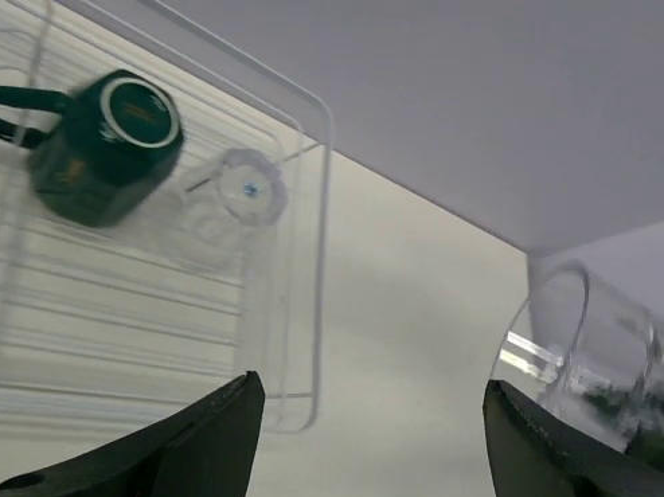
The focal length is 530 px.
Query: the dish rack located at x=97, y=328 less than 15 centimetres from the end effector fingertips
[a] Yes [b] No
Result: [b] No
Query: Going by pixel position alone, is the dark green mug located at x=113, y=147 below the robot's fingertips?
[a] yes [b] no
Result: [b] no
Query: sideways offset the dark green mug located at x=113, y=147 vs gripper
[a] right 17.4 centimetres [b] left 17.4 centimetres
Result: [b] left 17.4 centimetres
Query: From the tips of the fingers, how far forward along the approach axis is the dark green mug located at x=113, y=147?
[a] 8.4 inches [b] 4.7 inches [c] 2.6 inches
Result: [a] 8.4 inches
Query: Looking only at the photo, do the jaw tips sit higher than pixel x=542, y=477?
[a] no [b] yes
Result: [b] yes
